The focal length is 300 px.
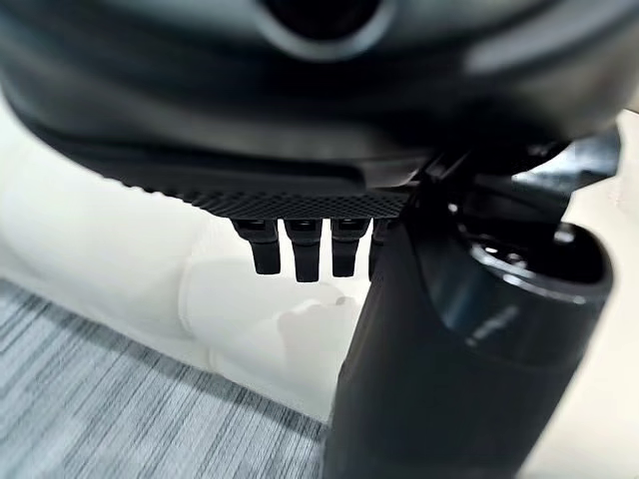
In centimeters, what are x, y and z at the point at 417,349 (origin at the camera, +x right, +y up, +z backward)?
(1.8, -2.1, -6.6)

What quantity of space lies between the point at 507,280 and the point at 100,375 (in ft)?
2.52

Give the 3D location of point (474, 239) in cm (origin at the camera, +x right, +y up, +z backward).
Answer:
(3.0, 0.2, -6.4)

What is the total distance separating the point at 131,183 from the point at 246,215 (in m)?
0.03

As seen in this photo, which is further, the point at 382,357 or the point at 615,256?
the point at 615,256

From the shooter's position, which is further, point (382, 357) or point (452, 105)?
point (382, 357)

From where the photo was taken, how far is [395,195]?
0.08 meters

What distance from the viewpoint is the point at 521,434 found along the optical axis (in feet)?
0.22

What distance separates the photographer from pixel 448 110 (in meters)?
0.05

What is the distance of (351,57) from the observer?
0.04 m

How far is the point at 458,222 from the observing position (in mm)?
63

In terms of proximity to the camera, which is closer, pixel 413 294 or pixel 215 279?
pixel 413 294

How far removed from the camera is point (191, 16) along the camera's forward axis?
39 mm

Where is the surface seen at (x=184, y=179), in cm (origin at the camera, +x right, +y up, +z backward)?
(-3.3, 1.6, -6.8)

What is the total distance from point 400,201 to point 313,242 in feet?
0.22

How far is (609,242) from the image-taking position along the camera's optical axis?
0.949ft

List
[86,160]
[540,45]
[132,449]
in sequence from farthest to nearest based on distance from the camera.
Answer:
[132,449] → [86,160] → [540,45]

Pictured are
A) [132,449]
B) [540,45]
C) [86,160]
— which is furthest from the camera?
[132,449]

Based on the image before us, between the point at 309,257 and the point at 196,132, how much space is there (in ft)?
0.34

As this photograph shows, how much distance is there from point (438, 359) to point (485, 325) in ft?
0.04

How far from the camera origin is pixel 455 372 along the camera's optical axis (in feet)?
0.20

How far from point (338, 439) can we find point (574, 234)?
0.09 m

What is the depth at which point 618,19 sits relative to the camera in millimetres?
40
